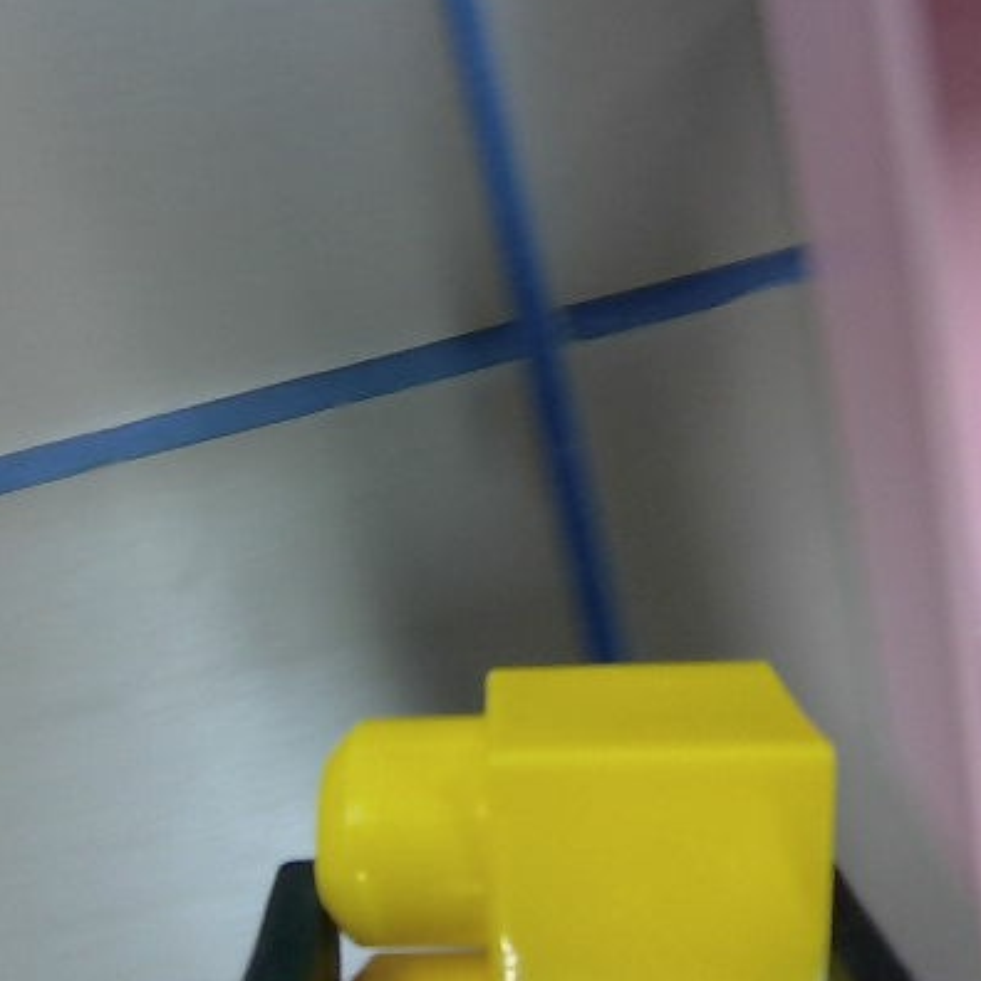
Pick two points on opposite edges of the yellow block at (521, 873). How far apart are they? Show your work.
Physical size ~ 5.9 cm
Edge pixels: (320, 873), (828, 873)
Apparent size = 828 - 320 = 508 px
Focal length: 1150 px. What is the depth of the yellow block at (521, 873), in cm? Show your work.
Distance = focal length * physical size / apparent size = 1150 * 5.9 / 508 = 13.4 cm
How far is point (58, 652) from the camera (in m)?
0.315
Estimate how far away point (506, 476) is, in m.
0.307
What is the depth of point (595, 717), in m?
0.138
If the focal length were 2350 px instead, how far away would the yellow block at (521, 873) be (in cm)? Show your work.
Distance = focal length * physical size / apparent size = 2350 * 5.9 / 508 = 27.3 cm
